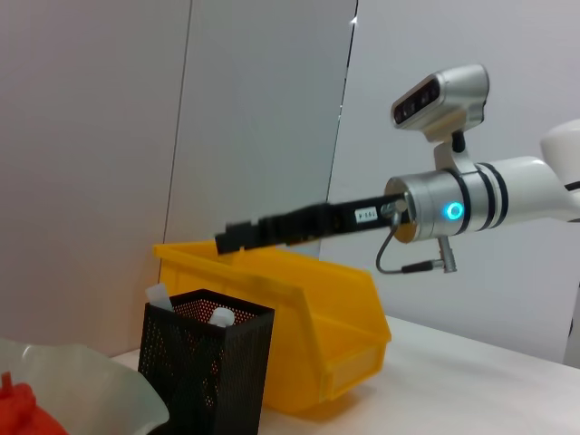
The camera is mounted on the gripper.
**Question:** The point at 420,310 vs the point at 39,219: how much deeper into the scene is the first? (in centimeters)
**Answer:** 41.3 cm.

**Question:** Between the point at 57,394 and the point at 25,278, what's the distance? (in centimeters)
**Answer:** 10.9 cm.

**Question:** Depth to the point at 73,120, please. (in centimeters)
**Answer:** 48.2 cm.

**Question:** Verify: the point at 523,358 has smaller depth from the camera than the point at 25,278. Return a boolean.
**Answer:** False

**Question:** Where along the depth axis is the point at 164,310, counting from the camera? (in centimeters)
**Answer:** 39.7 cm.

